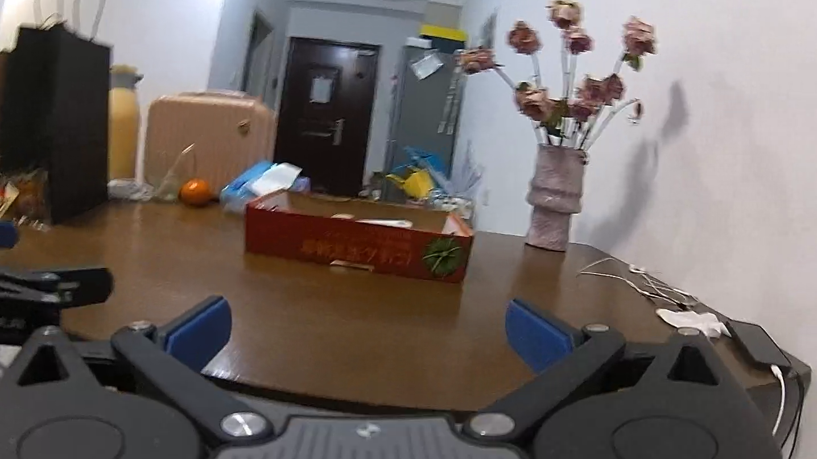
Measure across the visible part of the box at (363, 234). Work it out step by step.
Actual size ≈ 32.7 cm
Edge pixels: (245, 218), (470, 250)
Size in pixels = √((470 − 245)² + (250 − 218)²) = 227 px
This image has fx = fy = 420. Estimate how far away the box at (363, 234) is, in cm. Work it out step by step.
Depth = focal length × actual size ÷ size in pixels = 420 × 32.7 ÷ 227 = 60.5 cm
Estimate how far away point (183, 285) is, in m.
0.438
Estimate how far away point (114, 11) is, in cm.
288.8
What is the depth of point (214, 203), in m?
0.922
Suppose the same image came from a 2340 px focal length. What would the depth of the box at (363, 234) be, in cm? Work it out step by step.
Depth = focal length × actual size ÷ size in pixels = 2340 × 32.7 ÷ 227 = 337.1 cm
